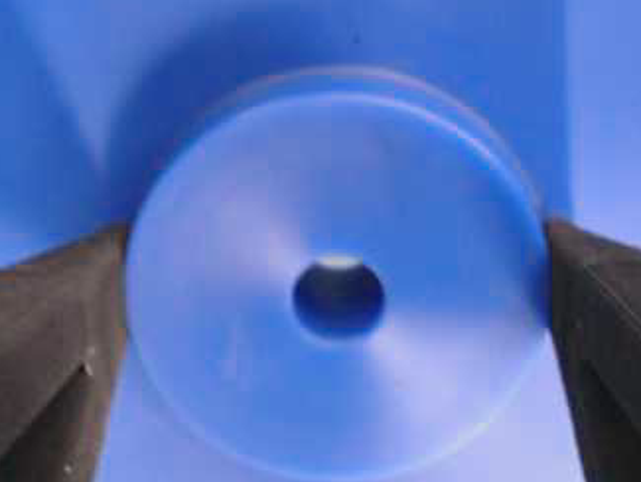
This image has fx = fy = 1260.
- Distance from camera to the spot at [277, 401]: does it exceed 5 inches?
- Yes
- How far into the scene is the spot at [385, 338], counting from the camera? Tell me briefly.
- I'd estimate 6.1 inches.
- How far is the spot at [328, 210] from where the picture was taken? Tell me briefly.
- Roughly 5.9 inches from the viewpoint.
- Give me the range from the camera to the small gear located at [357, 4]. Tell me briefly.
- About 6.3 inches from the camera.
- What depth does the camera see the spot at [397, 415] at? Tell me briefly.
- Roughly 6.3 inches from the viewpoint.
